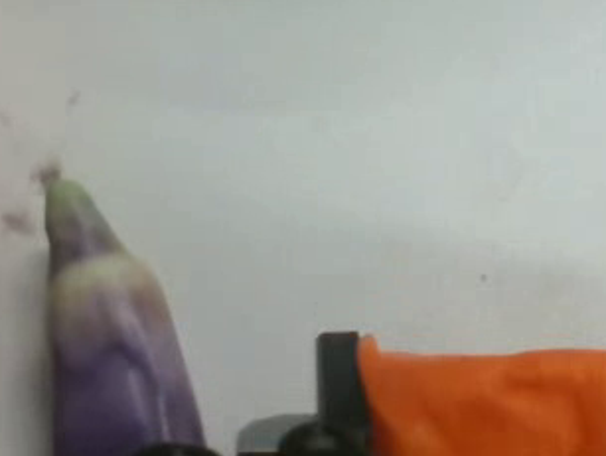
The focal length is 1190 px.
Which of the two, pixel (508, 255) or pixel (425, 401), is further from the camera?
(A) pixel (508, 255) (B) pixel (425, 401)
A
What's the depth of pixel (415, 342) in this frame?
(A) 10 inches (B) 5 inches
A
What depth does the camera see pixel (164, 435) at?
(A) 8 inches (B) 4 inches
A
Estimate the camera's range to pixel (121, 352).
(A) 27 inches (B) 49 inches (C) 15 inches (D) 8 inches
D
